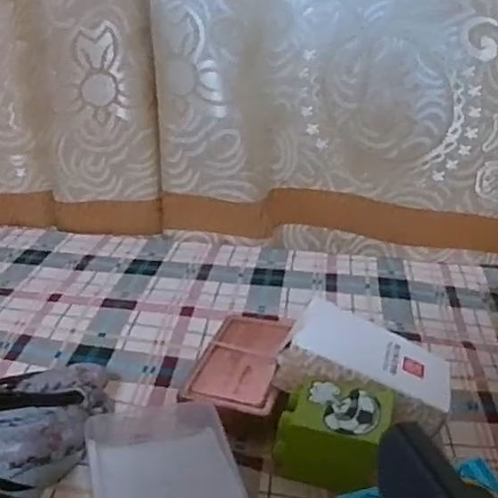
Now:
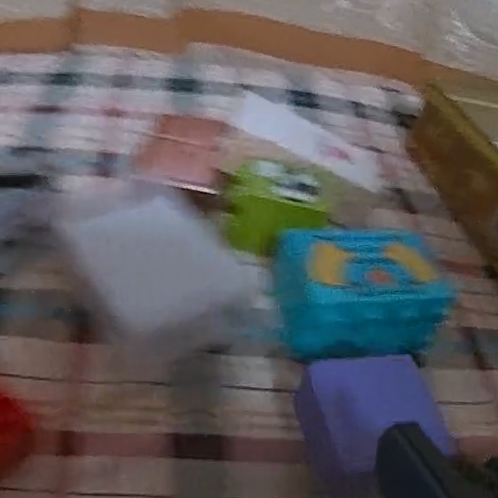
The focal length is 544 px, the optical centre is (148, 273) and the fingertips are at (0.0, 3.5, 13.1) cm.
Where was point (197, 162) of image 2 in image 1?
[253, 378]
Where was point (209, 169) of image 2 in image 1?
[265, 386]
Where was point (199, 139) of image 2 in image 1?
[261, 349]
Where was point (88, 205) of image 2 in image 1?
[122, 430]
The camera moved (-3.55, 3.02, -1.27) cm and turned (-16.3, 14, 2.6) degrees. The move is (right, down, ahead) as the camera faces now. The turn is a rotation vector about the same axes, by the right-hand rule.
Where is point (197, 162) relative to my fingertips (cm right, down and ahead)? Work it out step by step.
Match in image 1: (253, 378)
Lens distortion: small
Without the rotation = (253, 378) rotated by (16.3, -14, -2.6) degrees = (118, 219)
Disparity in x = 118 - 197 = -79 px
Pixels from centre = 118 - 148 = -30 px
Depth = (focal length * move right - pixels from centre * move ahead) / disparity = (544 * (-3.55) - (-30) * (-1.27)) / (-79) = (-1931.2 - 38.1) / (-79) = -1969.3 / (-79) = 24.9 cm
Right of the camera = (x - centre x) * depth / focal length = (197 - 148) * 24.9 / 544 = 2.2 cm
Down from the camera = (y - centre y) * depth / focal length = (162 - 273) * 24.9 / 544 = -5.1 cm
From the fingertips = (right, down, depth) - fingertips = (2.2, -5.1, 24.9) - (0.0, 3.5, 13.1) = (2.2, -8.6, 11.8) cm
Between the fingers? no
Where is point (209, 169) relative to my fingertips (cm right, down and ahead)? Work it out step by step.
Match in image 1: (265, 386)
Lens distortion: small
Without the rotation = (265, 386) rotated by (16.3, -14, -2.6) degrees = (130, 226)
Disparity in x = 130 - 209 = -79 px
Pixels from centre = 130 - 148 = -18 px
Depth = (focal length * move right - pixels from centre * move ahead) / disparity = (544 * (-3.55) - (-18) * (-1.27)) / (-79) = (-1931.2 - 22.86) / (-79) = -1954.06 / (-79) = 24.7 cm
Right of the camera = (x - centre x) * depth / focal length = (209 - 148) * 24.7 / 544 = 2.8 cm
Down from the camera = (y - centre y) * depth / focal length = (169 - 273) * 24.7 / 544 = -4.7 cm
From the fingertips = (right, down, depth) - fingertips = (2.8, -4.7, 24.7) - (0.0, 3.5, 13.1) = (2.8, -8.2, 11.6) cm
Between the fingers? no
